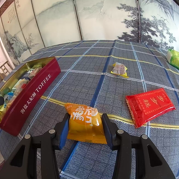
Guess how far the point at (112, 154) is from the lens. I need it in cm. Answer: about 8.7cm
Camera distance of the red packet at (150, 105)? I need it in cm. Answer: about 11.6cm
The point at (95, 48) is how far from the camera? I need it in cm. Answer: about 36.6cm
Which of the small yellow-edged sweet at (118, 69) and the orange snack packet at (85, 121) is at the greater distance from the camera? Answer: the small yellow-edged sweet
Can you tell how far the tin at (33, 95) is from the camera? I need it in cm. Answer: about 15.7cm
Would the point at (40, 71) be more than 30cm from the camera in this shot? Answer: no
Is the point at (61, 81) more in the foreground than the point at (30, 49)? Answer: yes
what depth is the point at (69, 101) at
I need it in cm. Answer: about 16.2cm
